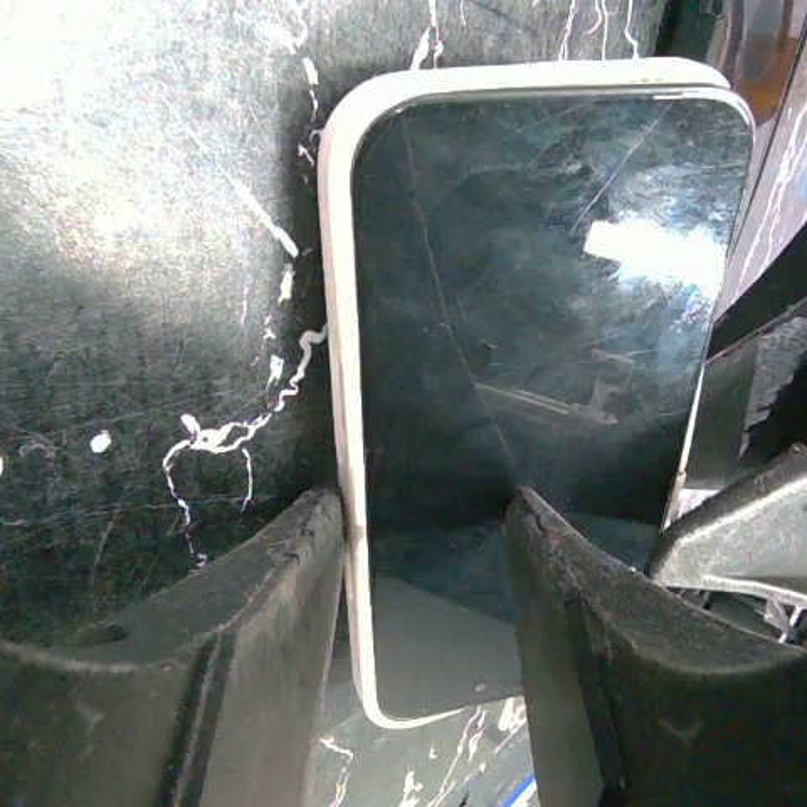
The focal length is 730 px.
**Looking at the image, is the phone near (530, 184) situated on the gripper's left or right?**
right

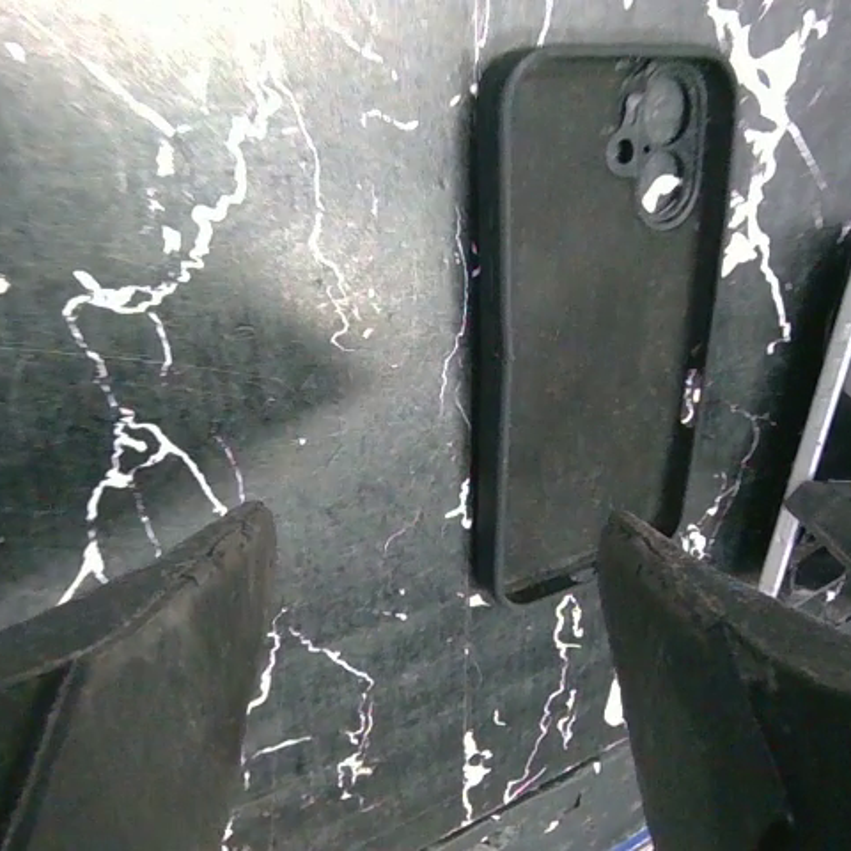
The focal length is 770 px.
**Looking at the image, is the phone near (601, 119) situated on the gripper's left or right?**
right

